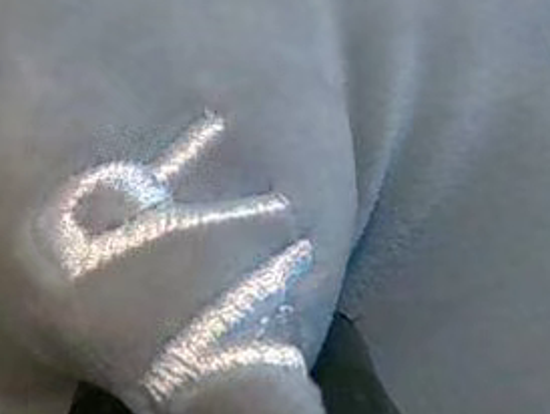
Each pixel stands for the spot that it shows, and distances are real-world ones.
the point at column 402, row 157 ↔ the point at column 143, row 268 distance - 2 inches
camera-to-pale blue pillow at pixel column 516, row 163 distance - 5 inches
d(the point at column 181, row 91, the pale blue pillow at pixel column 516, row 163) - 2 inches
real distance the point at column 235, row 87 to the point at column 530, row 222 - 2 inches
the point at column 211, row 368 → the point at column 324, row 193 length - 1 inch
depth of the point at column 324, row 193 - 3 inches
